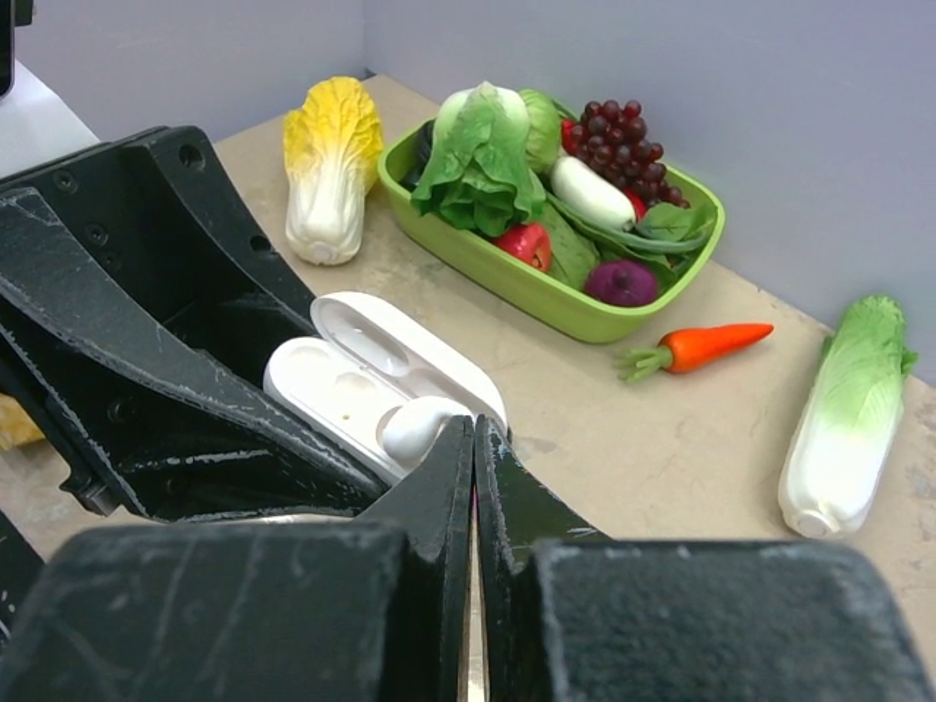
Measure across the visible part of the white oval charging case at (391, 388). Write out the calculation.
True size ≈ 3.9 cm
Edges: (348, 449), (432, 333)
Size in pixels = √((432 - 348)² + (449 - 333)²) = 143 px
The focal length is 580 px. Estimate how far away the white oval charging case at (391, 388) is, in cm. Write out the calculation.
Distance from the camera = focal length · true size / size in pixels = 580 · 3.9 / 143 = 15.8 cm
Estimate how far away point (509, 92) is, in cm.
58.2
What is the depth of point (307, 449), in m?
0.152
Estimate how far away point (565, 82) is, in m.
0.714
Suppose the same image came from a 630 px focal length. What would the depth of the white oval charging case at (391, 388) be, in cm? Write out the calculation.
Distance from the camera = focal length · true size / size in pixels = 630 · 3.9 / 143 = 17.2 cm
